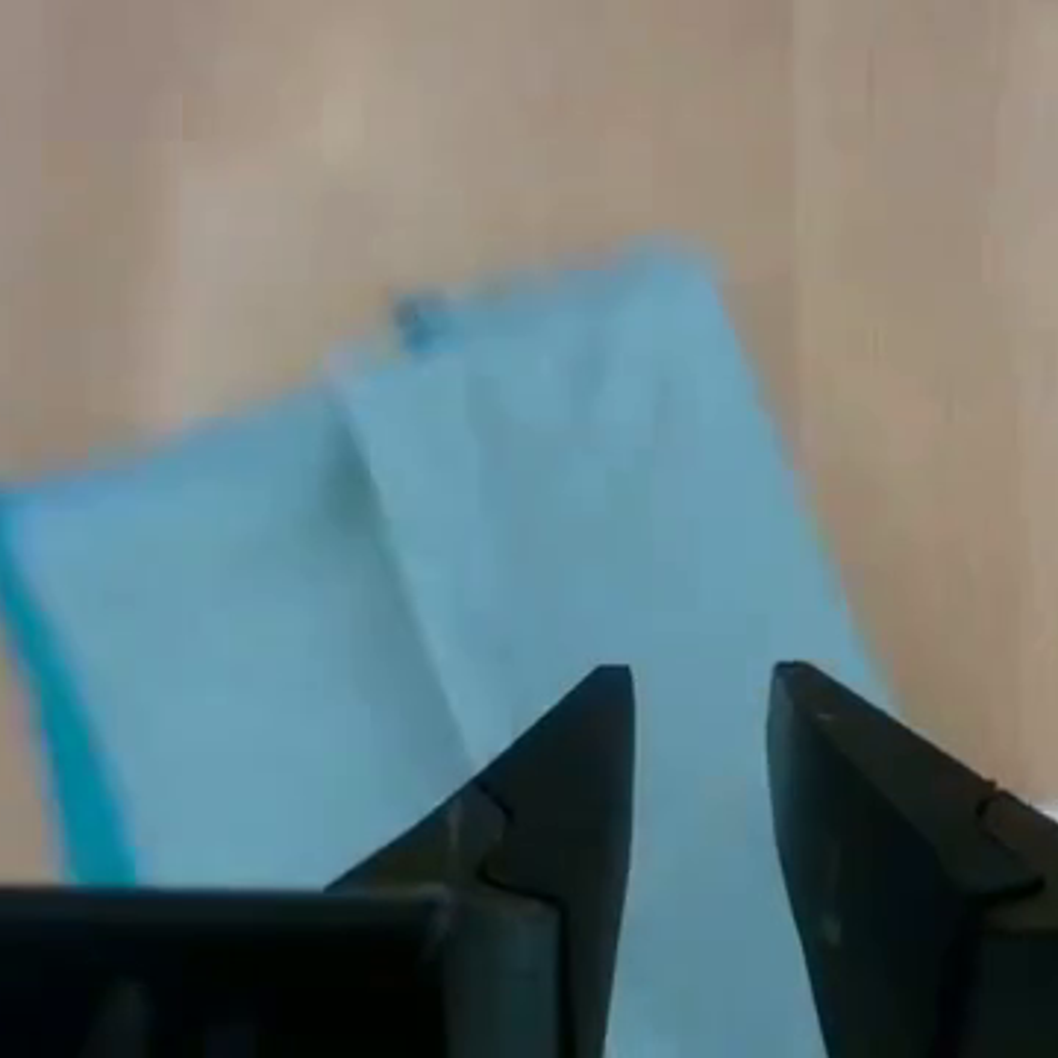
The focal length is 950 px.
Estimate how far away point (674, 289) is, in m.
0.203
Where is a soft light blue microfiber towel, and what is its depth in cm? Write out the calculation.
Position in the image: (307, 598)
Opposite edges: (67, 838), (845, 609)
Size in pixels = sqrt((845 - 67)^2 + (838 - 609)^2) = 811 px
Actual size: about 15.7 cm
Depth = focal length * actual size / size in pixels = 950 * 15.7 / 811 = 18.4 cm
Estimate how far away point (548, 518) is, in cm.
19.3
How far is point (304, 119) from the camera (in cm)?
20.4
